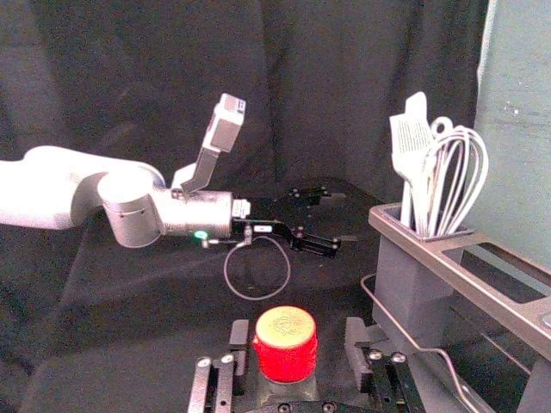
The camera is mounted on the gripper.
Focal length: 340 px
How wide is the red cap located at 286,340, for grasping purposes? I'd say 1.2 in.
